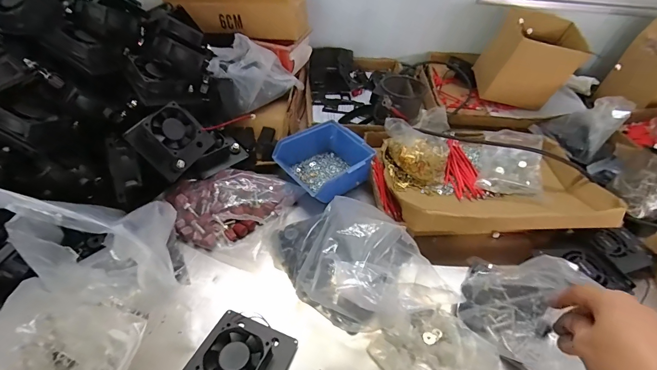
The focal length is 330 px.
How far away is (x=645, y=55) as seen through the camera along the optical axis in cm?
71.8

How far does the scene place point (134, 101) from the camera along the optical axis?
47.2cm

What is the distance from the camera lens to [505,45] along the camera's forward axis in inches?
27.12

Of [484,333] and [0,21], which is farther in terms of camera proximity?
[0,21]

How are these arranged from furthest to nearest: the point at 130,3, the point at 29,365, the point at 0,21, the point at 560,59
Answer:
the point at 560,59, the point at 130,3, the point at 0,21, the point at 29,365

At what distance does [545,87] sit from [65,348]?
36.12 inches

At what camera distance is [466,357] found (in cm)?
36.6

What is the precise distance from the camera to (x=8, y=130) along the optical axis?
39.4 centimetres

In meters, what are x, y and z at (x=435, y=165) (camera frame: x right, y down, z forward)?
(0.183, -0.034, 0.569)

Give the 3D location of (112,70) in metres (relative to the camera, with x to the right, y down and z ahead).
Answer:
(-0.307, -0.163, 0.475)

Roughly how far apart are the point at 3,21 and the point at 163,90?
0.657 feet

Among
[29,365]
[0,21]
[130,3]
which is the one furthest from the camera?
[130,3]

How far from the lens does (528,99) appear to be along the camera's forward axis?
0.740m

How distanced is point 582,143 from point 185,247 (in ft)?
2.409

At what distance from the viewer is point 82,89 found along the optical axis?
0.454m

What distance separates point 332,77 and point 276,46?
17.6cm

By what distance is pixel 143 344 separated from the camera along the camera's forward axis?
1.262ft

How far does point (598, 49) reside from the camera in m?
0.856

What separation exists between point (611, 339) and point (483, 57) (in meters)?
0.684

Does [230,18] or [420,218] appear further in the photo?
[230,18]

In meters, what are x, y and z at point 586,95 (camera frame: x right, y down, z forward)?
(0.623, -0.216, 0.805)

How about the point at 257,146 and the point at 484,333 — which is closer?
the point at 484,333

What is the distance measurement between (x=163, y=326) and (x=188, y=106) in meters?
0.320
